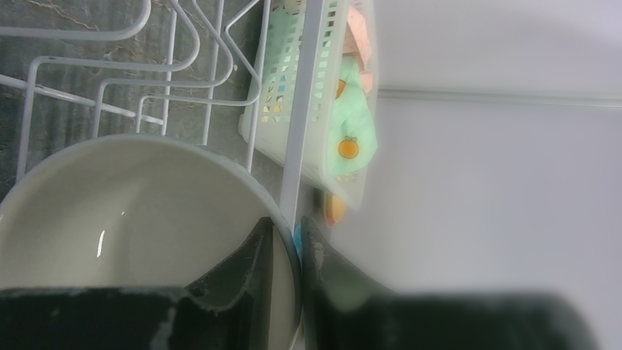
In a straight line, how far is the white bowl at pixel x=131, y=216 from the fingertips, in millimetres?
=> ~71 mm.
